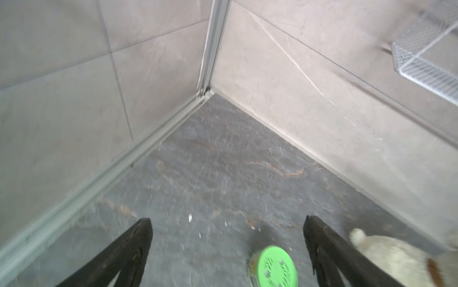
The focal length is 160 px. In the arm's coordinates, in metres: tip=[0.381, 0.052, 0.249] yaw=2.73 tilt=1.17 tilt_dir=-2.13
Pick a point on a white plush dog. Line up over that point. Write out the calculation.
White plush dog: at (418, 270)
Spot straight below the gripper: (185, 258)
Gap right in the image: about 0.368 m
Gap up in the image: about -0.016 m
Image right, in the arm's axes = (cos(yaw), sin(yaw)) = (cos(2.73), sin(2.73)) = (-0.916, 0.400)
Image up, in the arm's axes = (-sin(yaw), cos(yaw)) = (-0.400, -0.916)
Move = gap right * image right + gap up * image up = 0.368 * (-0.916, 0.400) + (-0.016) * (-0.400, -0.916) = (-0.331, 0.162) m
Target = tip + move = (0.381, 0.052) + (-0.331, 0.162) = (0.050, 0.214) m
Distance to move = sqrt((-0.331)^2 + 0.162^2) = 0.369 m
Lined up before moving (within 0.02 m)? 0.369 >= 0.02, so no
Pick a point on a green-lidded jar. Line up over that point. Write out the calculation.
Green-lidded jar: at (271, 265)
Spot straight below the gripper: (185, 258)
Gap right in the image: about 0.128 m
Gap up in the image: about -0.009 m
Image right, in the arm's axes = (cos(yaw), sin(yaw)) = (cos(2.73), sin(2.73)) = (-0.916, 0.400)
Image up, in the arm's axes = (-sin(yaw), cos(yaw)) = (-0.400, -0.916)
Move = gap right * image right + gap up * image up = 0.128 * (-0.916, 0.400) + (-0.009) * (-0.400, -0.916) = (-0.114, 0.059) m
Target = tip + move = (0.381, 0.052) + (-0.114, 0.059) = (0.267, 0.111) m
Distance to move = sqrt((-0.114)^2 + 0.059^2) = 0.128 m
Lined up before moving (within 0.02 m)? 0.128 >= 0.02, so no
